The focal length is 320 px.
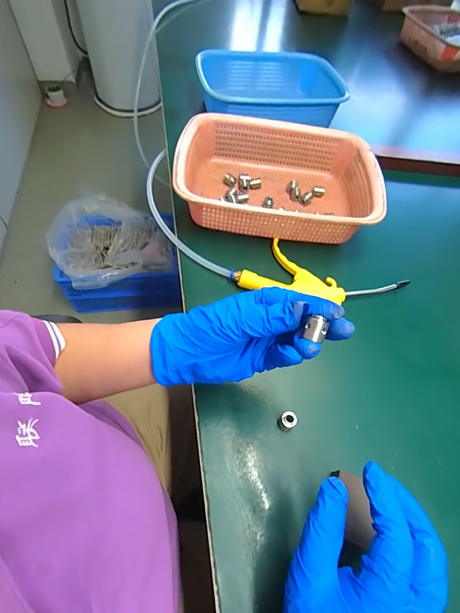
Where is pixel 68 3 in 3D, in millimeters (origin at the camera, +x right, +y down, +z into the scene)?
(-931, -1744, 1867)

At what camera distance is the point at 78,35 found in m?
2.105

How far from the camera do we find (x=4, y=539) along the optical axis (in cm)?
17.1

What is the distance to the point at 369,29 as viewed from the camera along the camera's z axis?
44.70 inches

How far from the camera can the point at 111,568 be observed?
209 mm

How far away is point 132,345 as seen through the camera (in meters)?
0.293

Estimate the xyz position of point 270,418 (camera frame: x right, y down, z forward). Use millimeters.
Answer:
(43, 119, 345)

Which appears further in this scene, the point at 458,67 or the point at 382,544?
the point at 458,67

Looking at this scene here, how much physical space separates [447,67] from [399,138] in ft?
0.917

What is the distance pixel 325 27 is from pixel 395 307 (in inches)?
46.21

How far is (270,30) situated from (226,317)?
1392 millimetres

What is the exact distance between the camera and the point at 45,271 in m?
1.405

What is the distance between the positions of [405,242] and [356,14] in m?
1.123

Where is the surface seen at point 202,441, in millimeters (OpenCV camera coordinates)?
(-27, 135, 324)

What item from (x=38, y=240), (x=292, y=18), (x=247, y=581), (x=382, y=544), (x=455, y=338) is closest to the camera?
(x=382, y=544)

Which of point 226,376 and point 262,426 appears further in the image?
point 262,426

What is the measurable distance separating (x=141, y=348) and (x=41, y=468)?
0.115 m

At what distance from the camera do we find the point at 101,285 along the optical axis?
105.3 cm

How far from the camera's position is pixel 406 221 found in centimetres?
52.8

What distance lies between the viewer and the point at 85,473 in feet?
0.729

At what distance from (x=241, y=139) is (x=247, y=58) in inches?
11.49

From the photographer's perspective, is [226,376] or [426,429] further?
[426,429]

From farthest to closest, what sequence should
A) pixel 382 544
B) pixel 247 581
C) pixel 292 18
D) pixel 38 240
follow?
pixel 38 240
pixel 292 18
pixel 247 581
pixel 382 544
